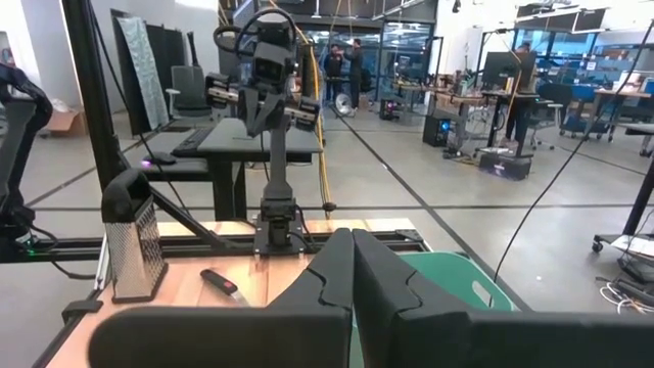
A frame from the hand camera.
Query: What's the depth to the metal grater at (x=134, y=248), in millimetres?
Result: The camera is 613 millimetres from the metal grater at (x=134, y=248).
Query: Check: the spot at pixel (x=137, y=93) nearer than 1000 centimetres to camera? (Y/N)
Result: Y
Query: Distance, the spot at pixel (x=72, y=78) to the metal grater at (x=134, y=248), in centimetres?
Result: 601.0 centimetres
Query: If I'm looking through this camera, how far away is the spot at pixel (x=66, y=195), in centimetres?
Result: I'd say 304.9 centimetres.
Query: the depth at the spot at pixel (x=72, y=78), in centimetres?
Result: I'd say 510.1 centimetres.
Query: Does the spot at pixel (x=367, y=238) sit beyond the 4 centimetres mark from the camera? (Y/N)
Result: Y
